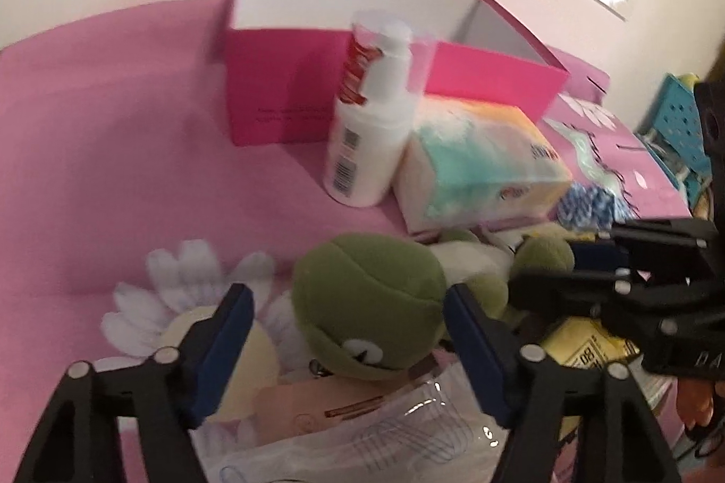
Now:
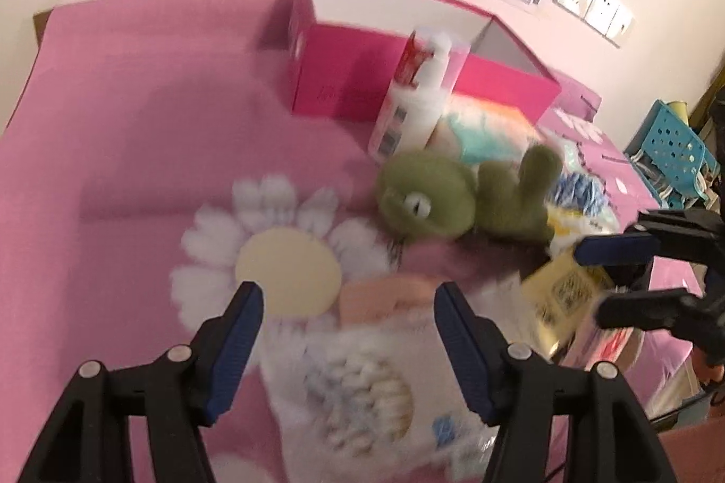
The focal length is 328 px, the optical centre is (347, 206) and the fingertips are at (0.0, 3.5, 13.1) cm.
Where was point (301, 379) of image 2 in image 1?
out of view
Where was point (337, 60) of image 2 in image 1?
[272, 73]
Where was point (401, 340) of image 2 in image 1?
[338, 456]
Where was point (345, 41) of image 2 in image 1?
[278, 47]
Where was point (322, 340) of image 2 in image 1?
[242, 459]
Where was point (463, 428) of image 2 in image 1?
out of view
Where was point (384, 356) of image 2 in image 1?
[316, 479]
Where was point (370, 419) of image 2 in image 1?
out of view
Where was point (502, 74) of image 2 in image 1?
[493, 64]
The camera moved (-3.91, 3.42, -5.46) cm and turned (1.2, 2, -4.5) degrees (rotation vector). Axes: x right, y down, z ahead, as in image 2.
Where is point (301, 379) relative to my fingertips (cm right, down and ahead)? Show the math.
Same point in image 1: out of view, so can't triangulate
Depth by eye ≈ 13.6 cm
Right of the camera ≈ -2.1 cm
Down from the camera ≈ 8.0 cm
From the fingertips = (right, down, depth) - fingertips = (-2.1, 8.0, 13.6) - (0.0, 3.5, 13.1) = (-2.1, 4.5, 0.5) cm
Between the fingers? no
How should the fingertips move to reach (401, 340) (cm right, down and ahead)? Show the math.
Same point in image 1: (338, 456)
Lens distortion: too large to triangulate
Depth by eye ≈ 15.0 cm
Right of the camera ≈ 2.7 cm
Down from the camera ≈ 6.6 cm
From the fingertips = (right, down, depth) - fingertips = (2.7, 6.6, 15.0) - (0.0, 3.5, 13.1) = (2.7, 3.1, 1.9) cm
Between the fingers? no
